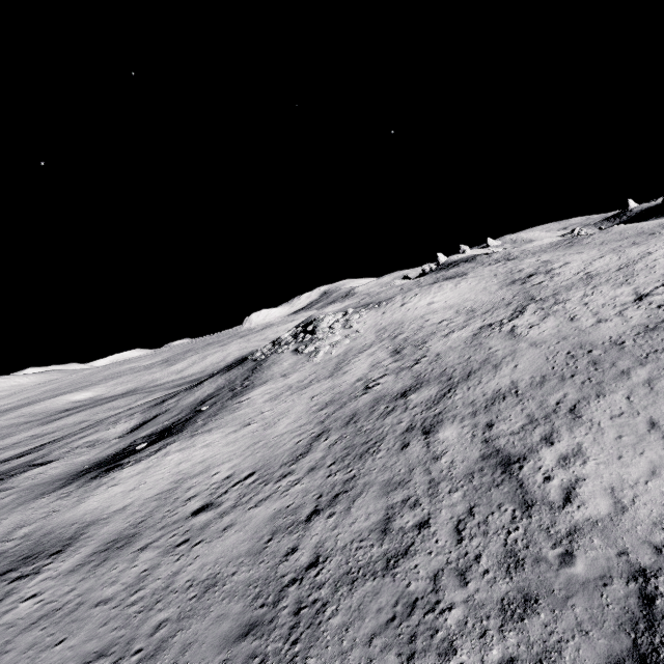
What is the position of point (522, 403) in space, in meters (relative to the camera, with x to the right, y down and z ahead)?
(7.92, 2.96, 13.81)

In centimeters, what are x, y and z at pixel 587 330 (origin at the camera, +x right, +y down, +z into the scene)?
(1364, -8, 1770)

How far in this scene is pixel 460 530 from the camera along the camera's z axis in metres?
9.20

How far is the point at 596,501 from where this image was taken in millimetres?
8734

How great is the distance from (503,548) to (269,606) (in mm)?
6217

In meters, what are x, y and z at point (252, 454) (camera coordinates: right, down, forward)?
(-4.17, 6.46, 17.45)

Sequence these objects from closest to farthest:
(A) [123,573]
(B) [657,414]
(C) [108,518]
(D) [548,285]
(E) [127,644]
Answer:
(E) [127,644] → (B) [657,414] → (A) [123,573] → (C) [108,518] → (D) [548,285]

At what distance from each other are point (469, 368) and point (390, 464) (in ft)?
26.7

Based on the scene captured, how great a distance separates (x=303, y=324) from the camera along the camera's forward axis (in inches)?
1769

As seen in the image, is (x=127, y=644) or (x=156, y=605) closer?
(x=127, y=644)

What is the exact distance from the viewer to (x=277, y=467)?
15461mm

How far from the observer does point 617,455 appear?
9.84m

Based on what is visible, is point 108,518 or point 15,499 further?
point 15,499

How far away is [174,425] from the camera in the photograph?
2759 centimetres

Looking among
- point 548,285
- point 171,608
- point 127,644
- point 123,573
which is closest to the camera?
point 127,644

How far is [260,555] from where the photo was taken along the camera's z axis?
10562 millimetres

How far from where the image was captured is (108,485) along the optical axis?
18781 millimetres

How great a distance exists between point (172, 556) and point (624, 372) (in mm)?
18595

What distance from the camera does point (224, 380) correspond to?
37.7m

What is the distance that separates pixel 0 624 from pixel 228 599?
27.5 ft

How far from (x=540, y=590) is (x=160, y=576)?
1117cm

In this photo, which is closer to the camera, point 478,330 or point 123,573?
point 123,573

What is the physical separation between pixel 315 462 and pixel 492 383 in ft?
30.2
